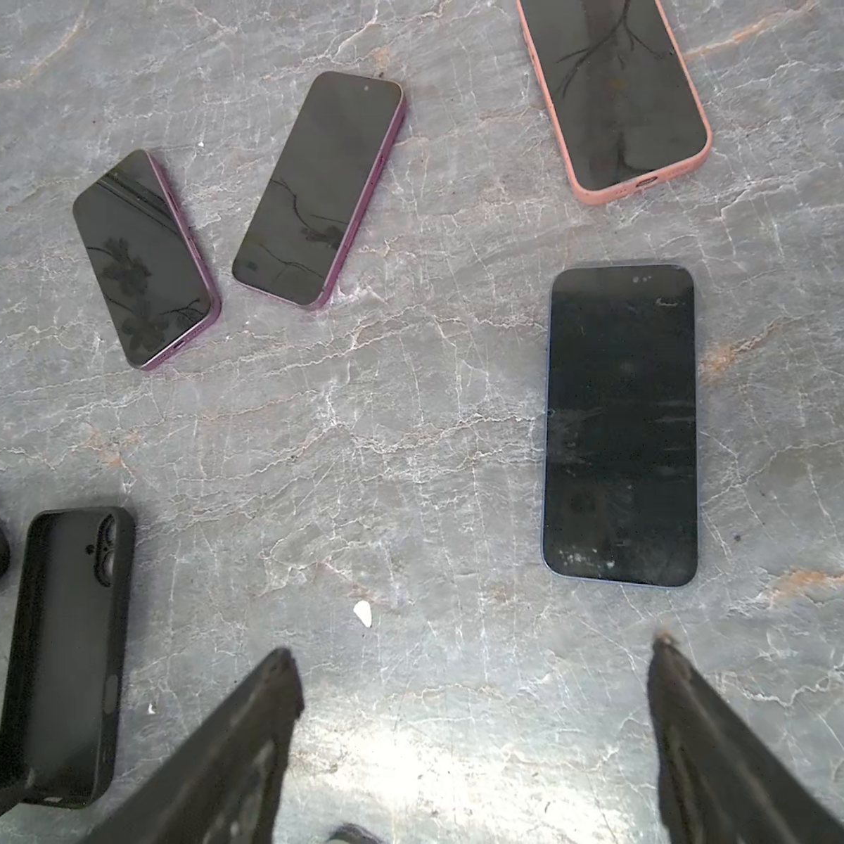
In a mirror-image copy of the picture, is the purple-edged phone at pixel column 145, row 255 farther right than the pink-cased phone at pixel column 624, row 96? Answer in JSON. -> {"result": "yes"}
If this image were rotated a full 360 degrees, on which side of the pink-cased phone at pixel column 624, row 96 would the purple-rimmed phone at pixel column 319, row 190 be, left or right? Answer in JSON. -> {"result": "left"}
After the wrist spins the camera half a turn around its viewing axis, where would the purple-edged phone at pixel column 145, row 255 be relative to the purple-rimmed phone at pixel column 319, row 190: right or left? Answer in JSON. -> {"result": "right"}
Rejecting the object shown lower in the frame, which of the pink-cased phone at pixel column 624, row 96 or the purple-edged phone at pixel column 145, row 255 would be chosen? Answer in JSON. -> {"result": "the pink-cased phone"}
